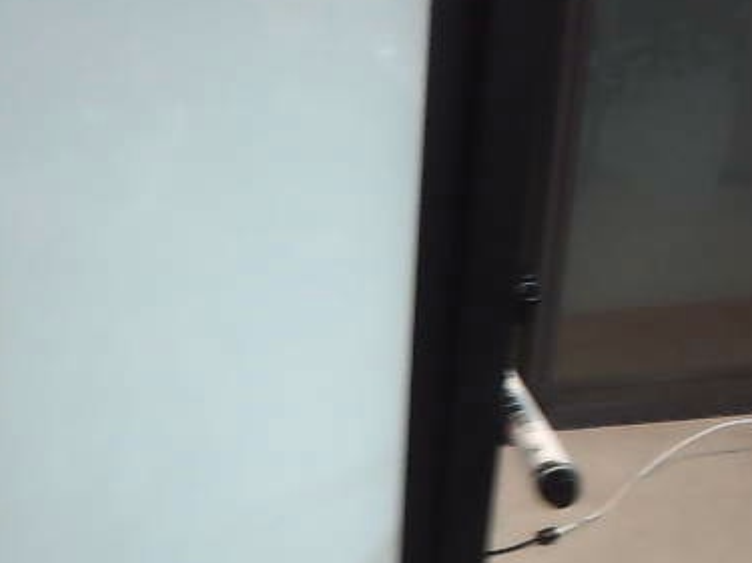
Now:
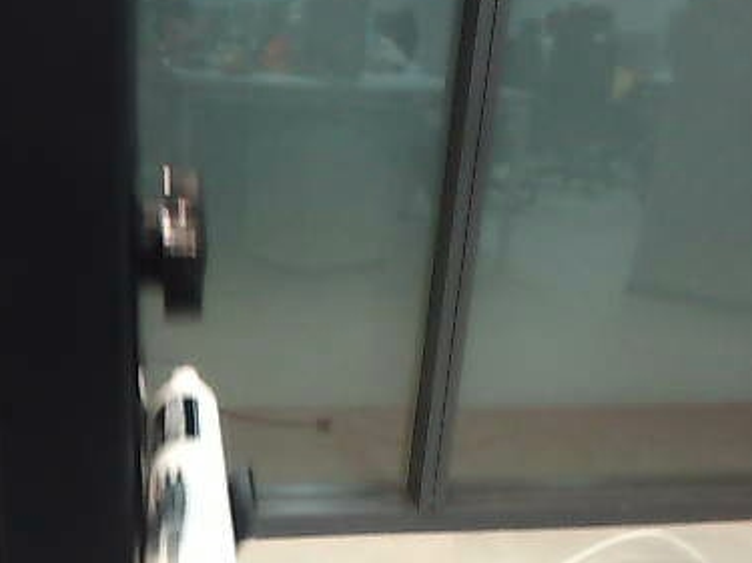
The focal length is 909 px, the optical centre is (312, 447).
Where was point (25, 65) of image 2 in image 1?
[487, 252]
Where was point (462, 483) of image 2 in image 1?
[566, 384]
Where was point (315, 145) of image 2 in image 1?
hidden
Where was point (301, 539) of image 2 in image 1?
hidden
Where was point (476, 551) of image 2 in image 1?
[579, 445]
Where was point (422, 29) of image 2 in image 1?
out of view
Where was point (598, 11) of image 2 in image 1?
out of view
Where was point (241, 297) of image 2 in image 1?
hidden
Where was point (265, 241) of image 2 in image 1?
hidden
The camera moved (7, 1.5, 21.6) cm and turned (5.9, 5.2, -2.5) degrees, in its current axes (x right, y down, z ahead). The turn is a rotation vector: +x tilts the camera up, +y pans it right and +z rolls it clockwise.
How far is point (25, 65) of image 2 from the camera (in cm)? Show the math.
Same point in image 1: (487, 252)
Lens distortion: small
Corrected for the turn = (487, 252) rotated by (-5.9, -5.2, 2.5) degrees = (407, 356)
Shift in x = 407 - 25 = 382 px
Pixels from centre = 407 - 312 = 95 px
Depth = (focal length × move right - pixels from centre × move ahead) / shift = (909 × 7 - 95 × 21.6) / 382 = (6363 - 2052) / 382 = 4311 / 382 = 11.3 cm
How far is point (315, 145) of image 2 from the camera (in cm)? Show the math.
Same point in image 1: hidden, so can't triangulate
Depth by eye ≈ 151.0 cm
